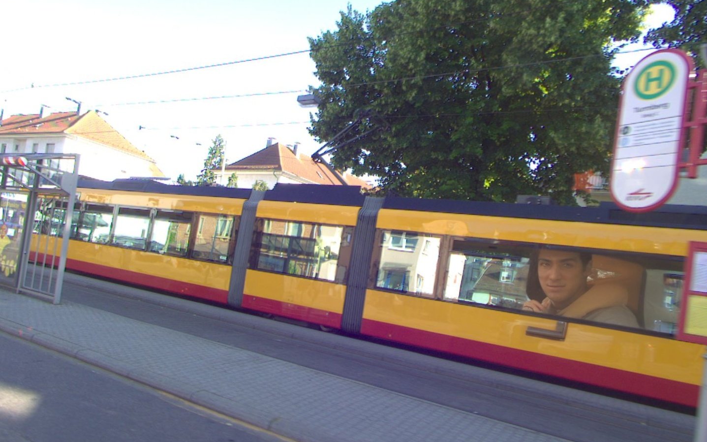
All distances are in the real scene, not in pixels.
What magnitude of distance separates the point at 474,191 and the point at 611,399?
788 cm

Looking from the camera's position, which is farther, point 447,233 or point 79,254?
point 79,254

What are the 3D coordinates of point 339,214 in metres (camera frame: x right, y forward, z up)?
(-0.35, 11.31, 0.13)

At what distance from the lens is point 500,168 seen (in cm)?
1536

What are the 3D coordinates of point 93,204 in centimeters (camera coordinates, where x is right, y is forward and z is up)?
(-866, 1560, 55)

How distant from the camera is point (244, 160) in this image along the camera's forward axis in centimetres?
5566

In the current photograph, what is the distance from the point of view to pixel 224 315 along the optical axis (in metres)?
11.0

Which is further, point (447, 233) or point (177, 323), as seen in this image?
point (447, 233)

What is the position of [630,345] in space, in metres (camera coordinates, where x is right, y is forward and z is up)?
(4.61, 8.35, -2.02)

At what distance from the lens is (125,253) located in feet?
47.5

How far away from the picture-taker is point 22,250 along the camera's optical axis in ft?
30.0

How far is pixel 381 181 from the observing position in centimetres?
1732

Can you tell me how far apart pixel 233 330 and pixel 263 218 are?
136 inches

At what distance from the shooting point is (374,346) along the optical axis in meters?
9.81

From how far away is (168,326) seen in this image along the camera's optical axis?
8.91m

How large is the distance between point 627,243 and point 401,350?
4.42 metres

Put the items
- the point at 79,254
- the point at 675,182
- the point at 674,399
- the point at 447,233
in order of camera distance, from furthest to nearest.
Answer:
the point at 79,254
the point at 447,233
the point at 674,399
the point at 675,182

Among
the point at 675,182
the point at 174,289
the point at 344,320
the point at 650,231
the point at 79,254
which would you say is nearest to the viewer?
the point at 675,182

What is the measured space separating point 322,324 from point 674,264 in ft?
23.9

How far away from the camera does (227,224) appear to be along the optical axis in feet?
52.2

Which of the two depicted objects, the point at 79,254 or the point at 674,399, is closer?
the point at 674,399

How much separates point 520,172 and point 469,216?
6.05 m

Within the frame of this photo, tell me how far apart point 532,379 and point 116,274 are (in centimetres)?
1203
